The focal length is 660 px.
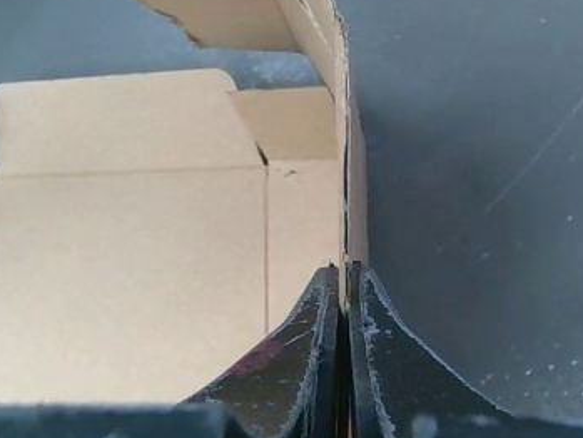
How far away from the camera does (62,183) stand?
0.420 meters

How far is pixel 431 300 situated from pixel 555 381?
0.076 metres

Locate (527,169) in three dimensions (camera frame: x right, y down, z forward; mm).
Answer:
(126, -26, 337)

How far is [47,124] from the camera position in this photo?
16.52 inches

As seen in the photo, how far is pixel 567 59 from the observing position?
33.4 centimetres

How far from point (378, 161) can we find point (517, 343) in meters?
0.124

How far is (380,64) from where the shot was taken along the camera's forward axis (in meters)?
0.369

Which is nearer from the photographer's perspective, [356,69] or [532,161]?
[532,161]

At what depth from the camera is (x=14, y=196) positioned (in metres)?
0.430

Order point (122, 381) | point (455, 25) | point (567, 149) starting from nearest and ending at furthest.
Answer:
point (567, 149) < point (455, 25) < point (122, 381)

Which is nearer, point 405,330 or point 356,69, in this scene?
point 405,330

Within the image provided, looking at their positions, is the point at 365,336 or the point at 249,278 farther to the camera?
the point at 249,278

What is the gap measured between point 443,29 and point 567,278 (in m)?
0.152

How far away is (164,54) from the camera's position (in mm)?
415

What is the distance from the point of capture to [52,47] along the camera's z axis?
44.4 centimetres

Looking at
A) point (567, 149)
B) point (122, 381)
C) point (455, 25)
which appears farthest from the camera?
point (122, 381)

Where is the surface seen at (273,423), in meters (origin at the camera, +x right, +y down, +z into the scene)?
(-0.002, 0.022, 0.071)

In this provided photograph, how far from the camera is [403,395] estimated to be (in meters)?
0.080

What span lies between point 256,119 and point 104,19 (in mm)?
142

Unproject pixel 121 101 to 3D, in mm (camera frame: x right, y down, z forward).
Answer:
(-101, -71, 405)

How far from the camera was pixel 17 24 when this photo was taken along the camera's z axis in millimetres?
455

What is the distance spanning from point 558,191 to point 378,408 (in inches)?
11.39

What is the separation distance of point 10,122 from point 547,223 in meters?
0.329
